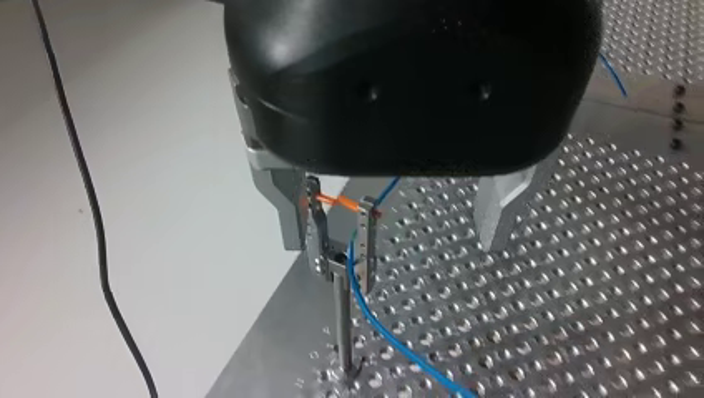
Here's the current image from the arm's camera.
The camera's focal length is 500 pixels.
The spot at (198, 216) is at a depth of 422 millimeters.
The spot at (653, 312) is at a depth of 349 millimeters.
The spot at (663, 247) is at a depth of 384 millimeters.
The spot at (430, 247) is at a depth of 386 millimeters.
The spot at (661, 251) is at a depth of 383 millimeters.
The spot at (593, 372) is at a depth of 321 millimeters.
